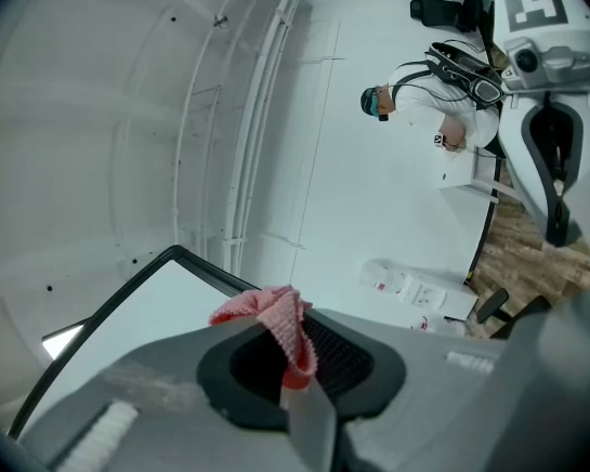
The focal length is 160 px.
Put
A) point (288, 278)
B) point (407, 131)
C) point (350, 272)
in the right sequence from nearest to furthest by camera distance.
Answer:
1. point (407, 131)
2. point (350, 272)
3. point (288, 278)

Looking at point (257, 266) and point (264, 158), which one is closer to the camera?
point (264, 158)

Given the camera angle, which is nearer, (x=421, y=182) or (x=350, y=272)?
(x=421, y=182)

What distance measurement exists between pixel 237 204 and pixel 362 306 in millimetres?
2248

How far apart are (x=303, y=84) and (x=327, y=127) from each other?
0.805 m

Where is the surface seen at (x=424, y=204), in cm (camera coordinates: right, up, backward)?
(152.8, 35.7, -163.7)

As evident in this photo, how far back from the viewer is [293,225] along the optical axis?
2.398m

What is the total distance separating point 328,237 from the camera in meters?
2.222

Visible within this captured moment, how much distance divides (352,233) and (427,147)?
1.393m

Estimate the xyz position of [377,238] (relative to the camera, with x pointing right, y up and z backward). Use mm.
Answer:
(1033, -41, -1959)

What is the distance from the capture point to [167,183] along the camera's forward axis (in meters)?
1.939

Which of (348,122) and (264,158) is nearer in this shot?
(348,122)

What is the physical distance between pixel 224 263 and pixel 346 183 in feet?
6.280

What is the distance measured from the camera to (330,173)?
2.018m

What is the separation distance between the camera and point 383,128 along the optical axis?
1616 millimetres

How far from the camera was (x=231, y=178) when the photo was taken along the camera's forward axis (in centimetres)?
182.4

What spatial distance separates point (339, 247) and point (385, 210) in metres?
0.760

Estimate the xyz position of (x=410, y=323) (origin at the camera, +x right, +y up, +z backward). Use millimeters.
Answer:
(1607, -1221, -1894)

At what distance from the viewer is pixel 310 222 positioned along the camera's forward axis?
89.95 inches

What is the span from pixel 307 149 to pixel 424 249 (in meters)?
1.977

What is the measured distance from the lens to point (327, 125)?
1.873 m

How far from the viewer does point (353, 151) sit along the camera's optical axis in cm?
183.5

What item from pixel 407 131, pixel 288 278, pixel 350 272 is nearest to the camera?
pixel 407 131
